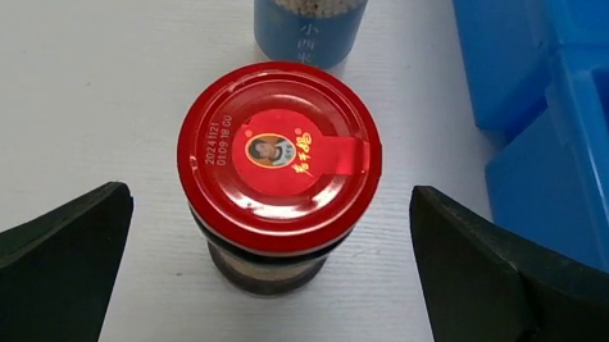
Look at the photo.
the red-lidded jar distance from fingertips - 17 millimetres
